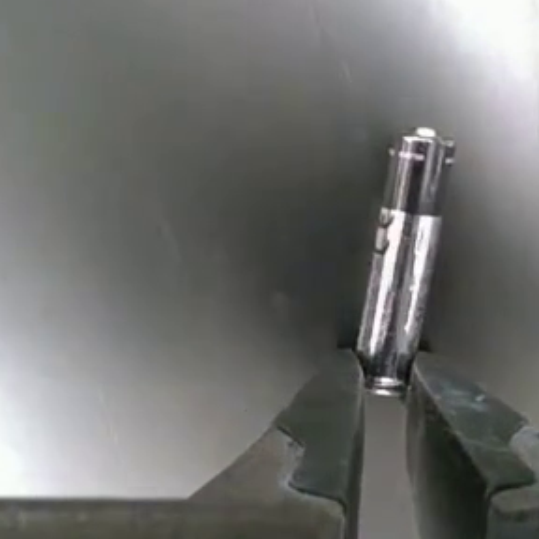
Measure the width of the silvery battery located at (405, 259) from the image. Tell me briefly.

The silvery battery located at (405, 259) has a width of 11 millimetres.

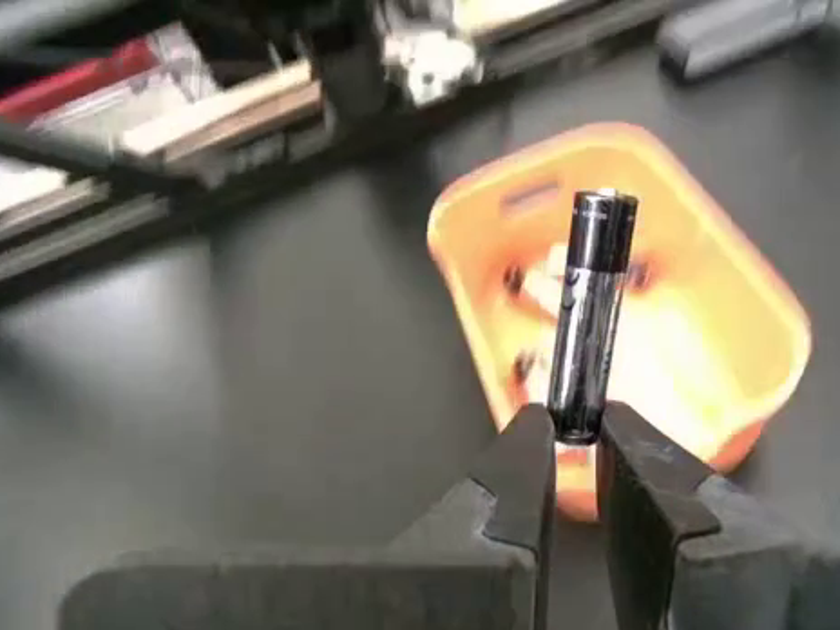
Measure the width of the silvery cap located at (591, 315) from the image. Tell me briefly.

The silvery cap located at (591, 315) has a width of 11 millimetres.

